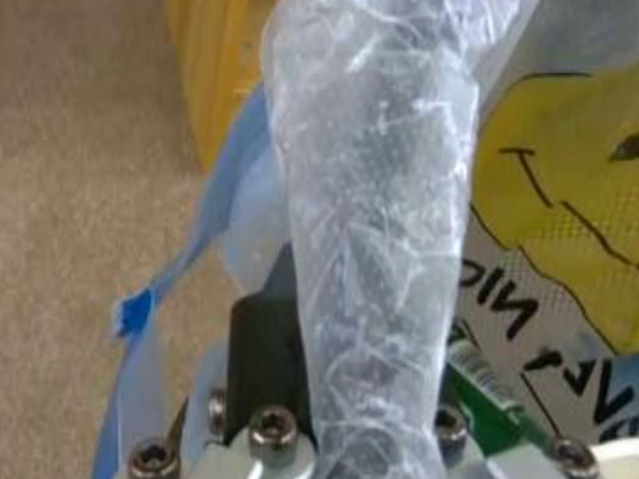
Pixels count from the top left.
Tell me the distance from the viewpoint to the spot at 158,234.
~0.612 m
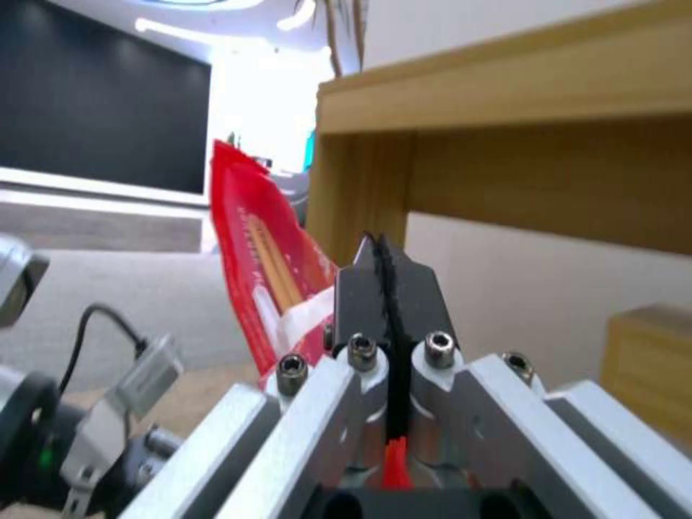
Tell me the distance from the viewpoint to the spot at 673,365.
~0.426 m
